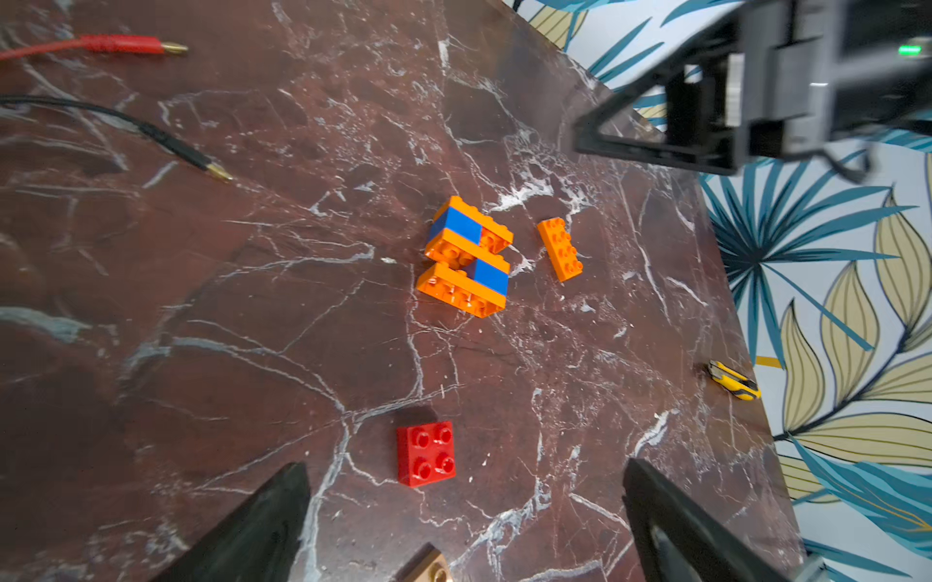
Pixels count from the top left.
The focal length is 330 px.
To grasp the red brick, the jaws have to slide left.
